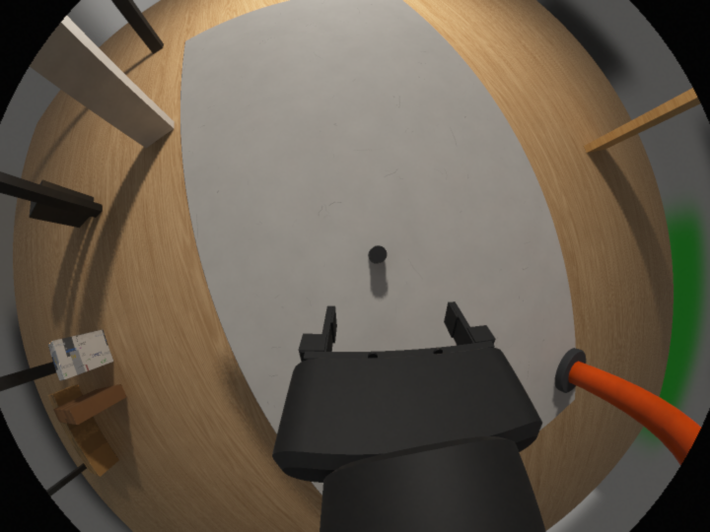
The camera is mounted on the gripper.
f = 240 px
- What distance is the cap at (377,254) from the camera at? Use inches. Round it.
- 11 inches
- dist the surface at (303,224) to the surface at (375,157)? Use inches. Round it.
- 5 inches
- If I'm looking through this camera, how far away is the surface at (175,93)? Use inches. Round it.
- 34 inches
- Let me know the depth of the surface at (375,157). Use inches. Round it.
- 12 inches
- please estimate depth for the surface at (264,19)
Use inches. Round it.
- 12 inches
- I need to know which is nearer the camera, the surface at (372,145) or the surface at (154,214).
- the surface at (372,145)
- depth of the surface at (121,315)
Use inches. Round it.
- 32 inches
